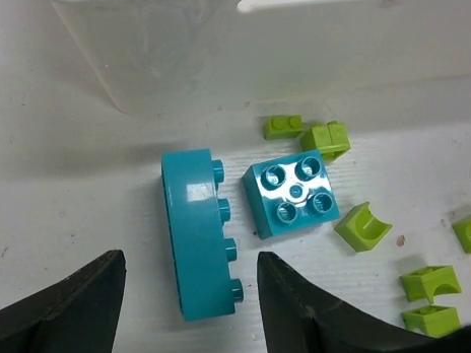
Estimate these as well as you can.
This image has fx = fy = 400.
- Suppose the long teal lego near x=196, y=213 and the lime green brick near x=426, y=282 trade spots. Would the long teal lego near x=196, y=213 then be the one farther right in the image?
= yes
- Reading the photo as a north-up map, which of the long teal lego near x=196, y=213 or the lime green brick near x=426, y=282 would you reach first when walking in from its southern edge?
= the lime green brick
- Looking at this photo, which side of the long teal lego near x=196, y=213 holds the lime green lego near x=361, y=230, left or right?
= right
